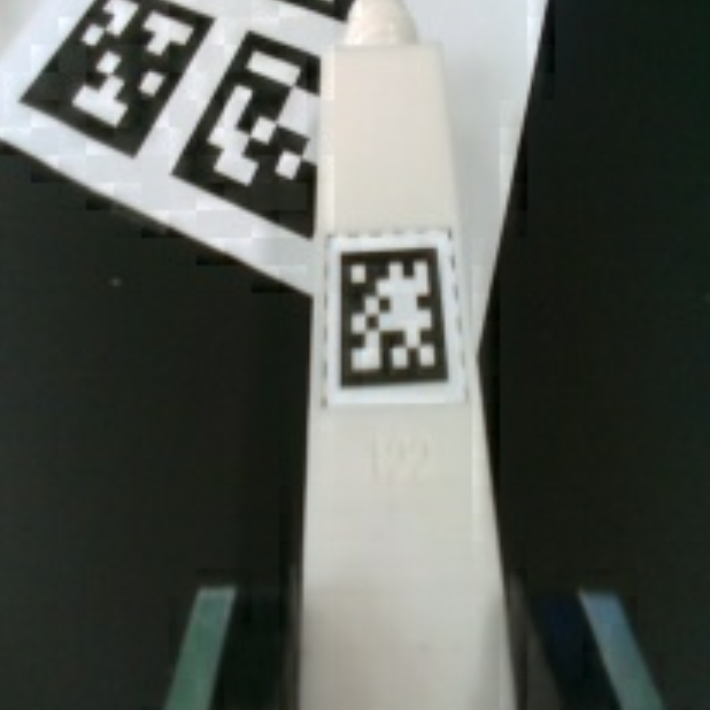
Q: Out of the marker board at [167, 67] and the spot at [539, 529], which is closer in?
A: the spot at [539, 529]
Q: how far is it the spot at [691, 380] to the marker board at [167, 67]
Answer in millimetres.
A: approximately 171 millimetres
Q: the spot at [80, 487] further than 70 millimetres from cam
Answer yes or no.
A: yes
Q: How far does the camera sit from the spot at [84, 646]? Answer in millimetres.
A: approximately 115 millimetres
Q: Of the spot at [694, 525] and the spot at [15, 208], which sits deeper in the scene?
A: the spot at [15, 208]
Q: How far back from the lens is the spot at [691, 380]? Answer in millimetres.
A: approximately 132 millimetres
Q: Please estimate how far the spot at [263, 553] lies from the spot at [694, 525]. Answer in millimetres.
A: approximately 94 millimetres
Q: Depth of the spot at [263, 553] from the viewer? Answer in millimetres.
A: approximately 120 millimetres
